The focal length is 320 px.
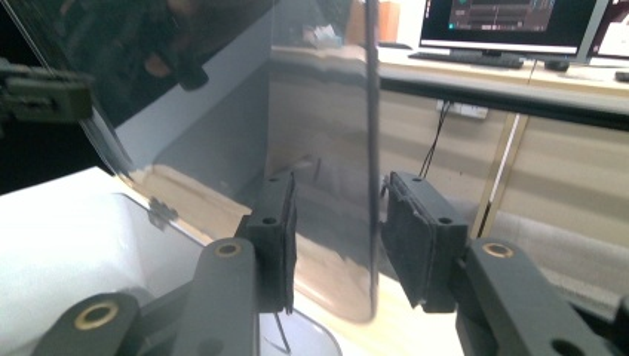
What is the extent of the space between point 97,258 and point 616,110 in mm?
915

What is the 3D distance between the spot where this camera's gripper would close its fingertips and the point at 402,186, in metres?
0.03

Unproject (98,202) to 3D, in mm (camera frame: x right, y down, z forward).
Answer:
(-167, 19, 248)

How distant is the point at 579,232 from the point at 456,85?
75.6cm

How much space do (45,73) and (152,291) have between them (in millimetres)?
187

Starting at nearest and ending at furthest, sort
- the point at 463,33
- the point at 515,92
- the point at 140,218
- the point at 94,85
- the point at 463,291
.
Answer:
the point at 463,291, the point at 94,85, the point at 140,218, the point at 515,92, the point at 463,33

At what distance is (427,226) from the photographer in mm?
73

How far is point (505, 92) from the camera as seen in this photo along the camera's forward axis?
0.77 meters

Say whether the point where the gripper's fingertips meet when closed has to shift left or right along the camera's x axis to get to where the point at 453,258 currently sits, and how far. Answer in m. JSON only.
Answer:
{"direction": "right", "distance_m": 0.023}

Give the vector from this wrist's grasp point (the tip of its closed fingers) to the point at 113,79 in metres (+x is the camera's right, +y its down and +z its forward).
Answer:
(-0.131, -0.067, 0.083)

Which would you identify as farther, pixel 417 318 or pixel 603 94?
pixel 603 94

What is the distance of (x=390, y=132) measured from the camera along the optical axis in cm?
135.2

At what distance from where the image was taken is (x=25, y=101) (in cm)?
19.1

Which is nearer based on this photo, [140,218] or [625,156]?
[140,218]

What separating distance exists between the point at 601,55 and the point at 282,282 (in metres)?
1.53

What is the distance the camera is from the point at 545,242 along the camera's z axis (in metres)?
1.44

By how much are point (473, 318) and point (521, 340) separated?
0.02 metres

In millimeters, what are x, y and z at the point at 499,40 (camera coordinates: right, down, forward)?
(758, -560, 1309)

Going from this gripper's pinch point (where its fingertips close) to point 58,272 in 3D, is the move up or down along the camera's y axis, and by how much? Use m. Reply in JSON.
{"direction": "down", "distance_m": 0.065}

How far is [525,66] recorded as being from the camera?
1.20 meters

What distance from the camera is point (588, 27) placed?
1.13 m

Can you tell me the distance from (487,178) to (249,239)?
1.32m

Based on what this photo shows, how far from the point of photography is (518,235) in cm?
148.2

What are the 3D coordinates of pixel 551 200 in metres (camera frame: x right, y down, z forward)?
(0.834, 0.083, 1.124)

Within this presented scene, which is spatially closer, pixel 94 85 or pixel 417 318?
pixel 94 85

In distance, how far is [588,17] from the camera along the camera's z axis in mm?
1119

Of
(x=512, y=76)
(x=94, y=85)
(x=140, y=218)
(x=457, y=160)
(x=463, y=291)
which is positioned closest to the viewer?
(x=463, y=291)
